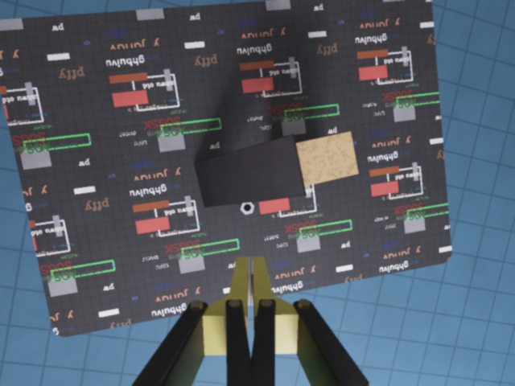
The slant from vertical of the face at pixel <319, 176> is 90 degrees.
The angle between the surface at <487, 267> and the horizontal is 0 degrees.
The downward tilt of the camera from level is 82 degrees.
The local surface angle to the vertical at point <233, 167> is 45 degrees.
